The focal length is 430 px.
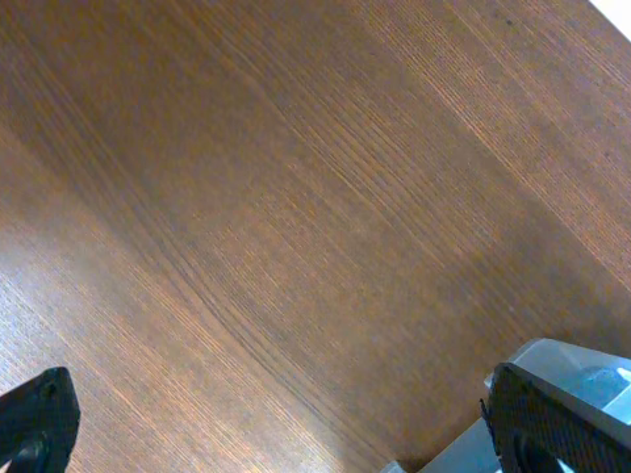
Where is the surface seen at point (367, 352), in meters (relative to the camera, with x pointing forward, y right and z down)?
(0.371, 0.044, 0.100)

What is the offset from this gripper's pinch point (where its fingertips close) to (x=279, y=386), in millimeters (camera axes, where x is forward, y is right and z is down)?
(272, -24, 96)

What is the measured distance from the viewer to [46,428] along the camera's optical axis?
79mm

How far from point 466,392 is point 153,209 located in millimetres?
313

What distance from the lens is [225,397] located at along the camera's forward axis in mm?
365

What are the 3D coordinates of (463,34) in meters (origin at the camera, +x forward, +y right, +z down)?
(0.371, 0.125, -0.172)

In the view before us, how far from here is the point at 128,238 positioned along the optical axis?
1.172ft

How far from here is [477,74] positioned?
14.64 inches

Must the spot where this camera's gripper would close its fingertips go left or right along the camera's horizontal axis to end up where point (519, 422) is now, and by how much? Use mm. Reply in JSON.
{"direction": "right", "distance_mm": 47}

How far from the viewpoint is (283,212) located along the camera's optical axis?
0.364 m

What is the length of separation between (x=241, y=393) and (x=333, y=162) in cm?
21.5

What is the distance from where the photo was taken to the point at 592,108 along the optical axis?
0.378 metres

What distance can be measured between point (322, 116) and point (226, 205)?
4.40 inches

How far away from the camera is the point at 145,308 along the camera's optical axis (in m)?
0.359

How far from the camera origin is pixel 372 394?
0.372 m

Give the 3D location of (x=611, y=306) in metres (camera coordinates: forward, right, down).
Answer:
(0.382, 0.255, 0.061)

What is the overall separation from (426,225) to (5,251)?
36.5 cm

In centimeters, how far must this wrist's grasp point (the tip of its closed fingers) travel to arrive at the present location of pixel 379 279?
28.2

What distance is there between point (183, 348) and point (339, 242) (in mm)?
163

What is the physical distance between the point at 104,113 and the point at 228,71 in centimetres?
11.2

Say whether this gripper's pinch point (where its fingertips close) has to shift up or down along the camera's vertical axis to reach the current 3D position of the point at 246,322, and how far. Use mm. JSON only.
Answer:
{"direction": "down", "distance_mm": 40}

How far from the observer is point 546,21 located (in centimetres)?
37.4
